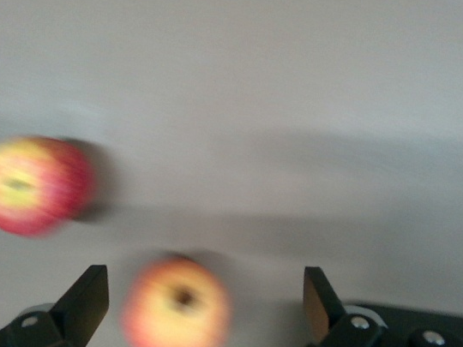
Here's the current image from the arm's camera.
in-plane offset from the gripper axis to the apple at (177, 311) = left: 23 millimetres, then down: 45 millimetres
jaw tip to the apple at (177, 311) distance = 73 millimetres
